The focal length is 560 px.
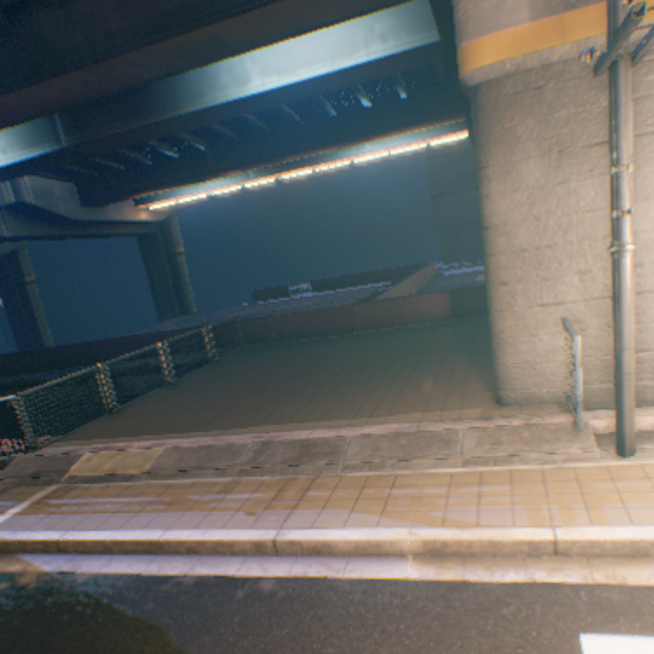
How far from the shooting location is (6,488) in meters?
8.95

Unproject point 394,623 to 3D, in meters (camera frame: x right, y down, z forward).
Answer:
(0.57, 2.51, 4.35)

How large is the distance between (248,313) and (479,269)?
15107 mm

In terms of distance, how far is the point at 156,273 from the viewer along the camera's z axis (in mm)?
44274

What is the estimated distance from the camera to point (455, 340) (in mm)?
14377

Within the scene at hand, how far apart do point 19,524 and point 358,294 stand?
1113 inches

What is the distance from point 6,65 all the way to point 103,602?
1398cm

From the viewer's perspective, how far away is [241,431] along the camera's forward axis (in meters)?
9.42

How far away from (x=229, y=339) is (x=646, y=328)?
47.1 feet

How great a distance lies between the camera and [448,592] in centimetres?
467

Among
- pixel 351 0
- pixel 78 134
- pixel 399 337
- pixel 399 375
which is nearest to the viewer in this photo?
pixel 399 375

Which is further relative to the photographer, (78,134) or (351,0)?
(78,134)

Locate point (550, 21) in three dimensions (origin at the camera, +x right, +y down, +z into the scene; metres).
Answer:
(2.72, -3.61, 7.54)

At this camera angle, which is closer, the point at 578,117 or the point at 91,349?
the point at 578,117

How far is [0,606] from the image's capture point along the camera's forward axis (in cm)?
559

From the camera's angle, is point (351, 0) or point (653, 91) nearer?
point (653, 91)

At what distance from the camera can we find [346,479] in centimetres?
704

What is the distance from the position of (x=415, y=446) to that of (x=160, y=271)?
3976 cm

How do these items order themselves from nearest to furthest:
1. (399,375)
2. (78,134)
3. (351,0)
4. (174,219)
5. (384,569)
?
(384,569), (399,375), (351,0), (78,134), (174,219)

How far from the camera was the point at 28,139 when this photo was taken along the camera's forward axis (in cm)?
2101

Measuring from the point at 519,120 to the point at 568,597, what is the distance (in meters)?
6.00

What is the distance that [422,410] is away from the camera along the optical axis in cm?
893

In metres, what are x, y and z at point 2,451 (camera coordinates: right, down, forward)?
(-6.34, 2.48, 10.46)
